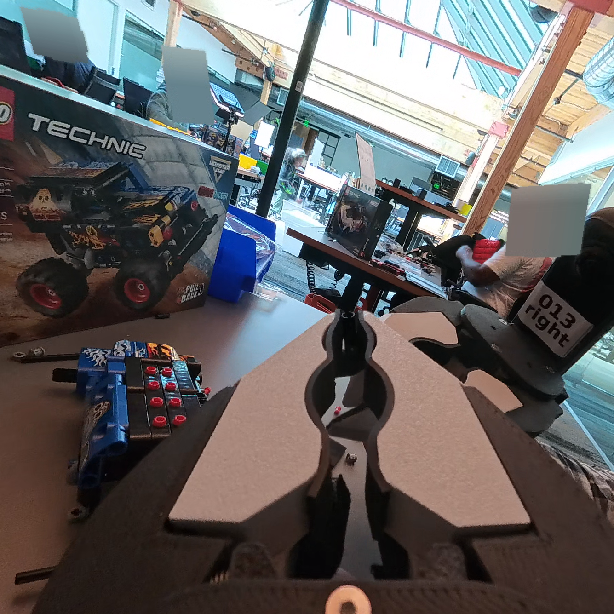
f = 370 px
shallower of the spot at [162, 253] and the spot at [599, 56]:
The spot at [162, 253]
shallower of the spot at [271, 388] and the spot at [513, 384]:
The spot at [271, 388]
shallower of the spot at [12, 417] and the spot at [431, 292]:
The spot at [12, 417]
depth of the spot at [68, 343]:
0.36 meters
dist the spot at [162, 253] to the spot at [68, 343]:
0.13 meters
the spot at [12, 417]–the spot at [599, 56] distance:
4.73 meters
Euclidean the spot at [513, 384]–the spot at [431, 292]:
1.49 meters
